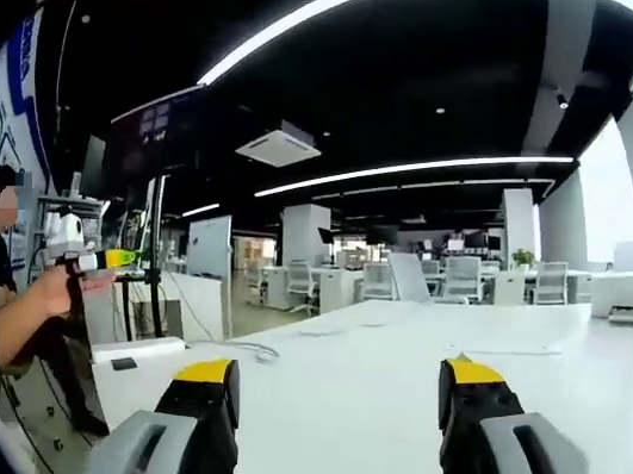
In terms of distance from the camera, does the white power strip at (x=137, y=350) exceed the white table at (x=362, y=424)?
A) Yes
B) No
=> A
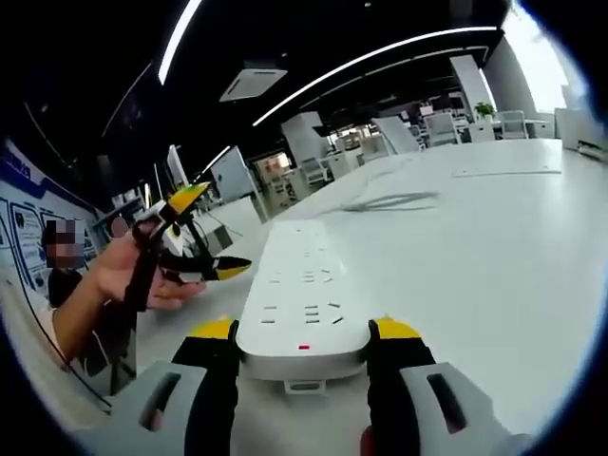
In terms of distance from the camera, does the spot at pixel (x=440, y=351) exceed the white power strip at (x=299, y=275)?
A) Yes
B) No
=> B
